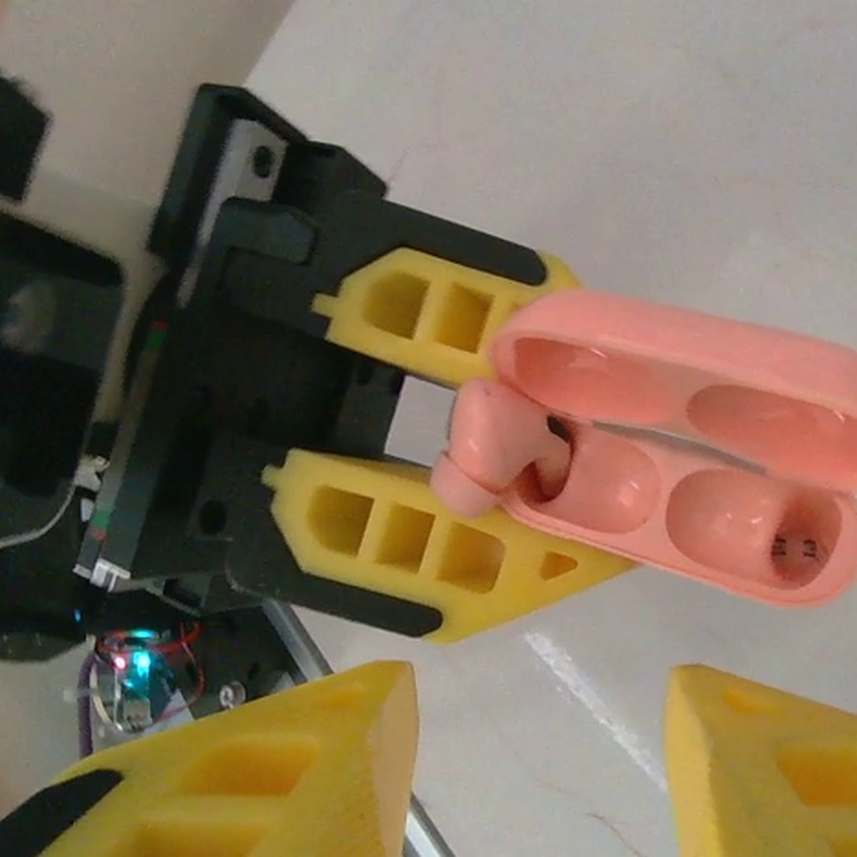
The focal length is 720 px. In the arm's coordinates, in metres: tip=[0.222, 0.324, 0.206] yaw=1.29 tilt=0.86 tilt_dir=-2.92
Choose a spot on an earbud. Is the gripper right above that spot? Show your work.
Earbud: at (500, 434)
Going straight down, the gripper lands at: (802, 653)
Offset right in the picture ≈ -0.010 m
Offset up in the picture ≈ 0.037 m
Picture right, in the arm's axes = (cos(yaw), sin(yaw)) = (cos(1.29), sin(1.29)) = (0.277, 0.961)
Picture up, in the arm's axes = (-sin(yaw), cos(yaw)) = (-0.961, 0.277)
Move = offset right × picture right + offset up × picture up = -0.010 × (0.277, 0.961) + 0.037 × (-0.961, 0.277) = (-0.038, 0.001) m
Goal = tip + move = (0.222, 0.324) + (-0.038, 0.001) = (0.184, 0.325) m
Length of the move = √((-0.038)² + 0.001²) = 0.038 m
Lined up (within 0.02 m)? 0.038 ≥ 0.02, so no
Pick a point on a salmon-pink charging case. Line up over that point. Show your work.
Salmon-pink charging case: at (691, 444)
Going straight down, the gripper lands at: (802, 653)
Offset right in the picture ≈ 0.016 m (as if seen from straight overhead; perspective puts the point's pixel left of the landing spot)
Offset up in the picture ≈ 0.036 m
Picture right, in the arm's axes = (cos(yaw), sin(yaw)) = (cos(1.29), sin(1.29)) = (0.277, 0.961)
Picture up, in the arm's axes = (-sin(yaw), cos(yaw)) = (-0.961, 0.277)
Move = offset right × picture right + offset up × picture up = 0.016 × (0.277, 0.961) + 0.036 × (-0.961, 0.277) = (-0.030, 0.025) m
Goal = tip + move = (0.222, 0.324) + (-0.030, 0.025) = (0.192, 0.349) m
Length of the move = √((-0.030)² + 0.025²) = 0.039 m
Lined up before moving (within 0.02 m)? 0.039 ≥ 0.02, so no
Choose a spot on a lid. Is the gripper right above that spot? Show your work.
Lid: at (667, 374)
Going straight down, the gripper lands at: (802, 653)
Offset right in the picture ≈ 0.017 m (as if seen from straight overhead; perspective puts the point's pixel left of the landing spot)
Offset up in the picture ≈ 0.042 m
Picture right, in the arm's axes = (cos(yaw), sin(yaw)) = (cos(1.29), sin(1.29)) = (0.277, 0.961)
Picture up, in the arm's axes = (-sin(yaw), cos(yaw)) = (-0.961, 0.277)
Move = offset right × picture right + offset up × picture up = 0.017 × (0.277, 0.961) + 0.042 × (-0.961, 0.277) = (-0.036, 0.028) m
Goal = tip + move = (0.222, 0.324) + (-0.036, 0.028) = (0.186, 0.352) m
Length of the move = √((-0.036)² + 0.028²) = 0.046 m
Lined up (within 0.02 m)? 0.046 ≥ 0.02, so no
